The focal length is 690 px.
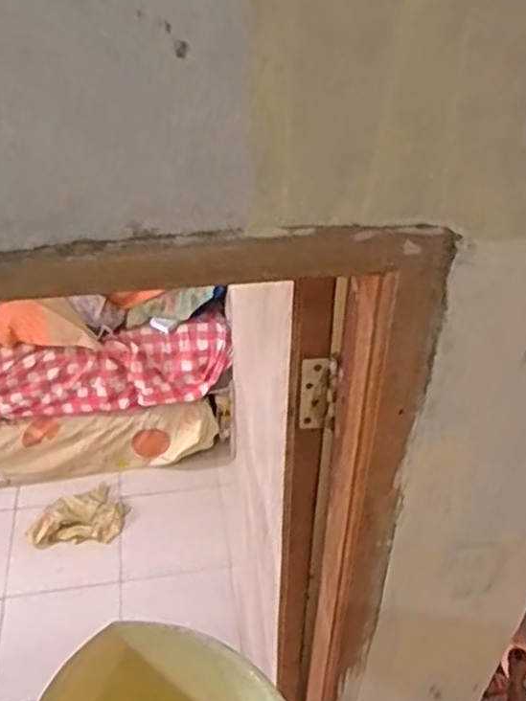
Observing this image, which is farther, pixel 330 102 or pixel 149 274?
pixel 149 274

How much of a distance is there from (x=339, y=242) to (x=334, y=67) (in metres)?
0.120

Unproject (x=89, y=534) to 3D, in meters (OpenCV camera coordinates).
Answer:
(-0.628, 0.676, 2.545)

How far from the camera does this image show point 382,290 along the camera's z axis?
1.719ft

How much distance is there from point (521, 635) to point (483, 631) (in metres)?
1.746

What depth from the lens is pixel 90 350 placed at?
248.7 centimetres

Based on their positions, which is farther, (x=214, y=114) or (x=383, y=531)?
(x=383, y=531)

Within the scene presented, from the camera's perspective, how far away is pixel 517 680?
2.102m

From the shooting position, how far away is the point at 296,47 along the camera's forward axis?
39.5 cm

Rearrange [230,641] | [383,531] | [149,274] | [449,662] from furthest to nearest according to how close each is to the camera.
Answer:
1. [230,641]
2. [449,662]
3. [383,531]
4. [149,274]

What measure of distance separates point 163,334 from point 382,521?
76.14 inches

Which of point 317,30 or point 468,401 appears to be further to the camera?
point 468,401

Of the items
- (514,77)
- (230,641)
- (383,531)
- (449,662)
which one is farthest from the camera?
(230,641)

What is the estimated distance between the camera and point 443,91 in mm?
425

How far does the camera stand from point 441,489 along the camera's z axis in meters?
0.675

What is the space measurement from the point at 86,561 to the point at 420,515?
203.8 centimetres

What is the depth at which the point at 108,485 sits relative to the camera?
105.95 inches

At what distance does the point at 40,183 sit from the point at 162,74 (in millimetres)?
96

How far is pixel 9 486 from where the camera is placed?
2.660 m

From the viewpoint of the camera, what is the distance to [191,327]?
255.4 cm

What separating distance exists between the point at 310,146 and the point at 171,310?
7.108ft

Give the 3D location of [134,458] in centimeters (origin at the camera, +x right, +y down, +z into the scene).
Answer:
(-49.5, 42.4, 272.4)

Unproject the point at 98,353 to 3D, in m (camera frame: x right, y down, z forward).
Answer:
(-0.573, 0.018, 2.493)
